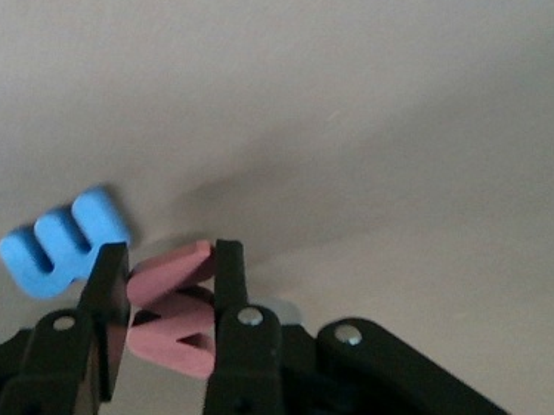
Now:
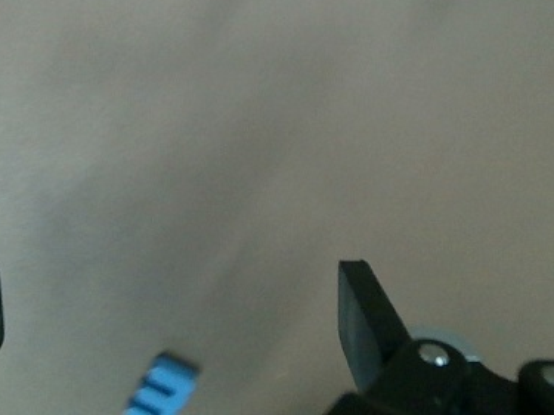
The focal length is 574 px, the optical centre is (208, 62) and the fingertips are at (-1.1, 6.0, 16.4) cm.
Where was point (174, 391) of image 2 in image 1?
[92, 244]
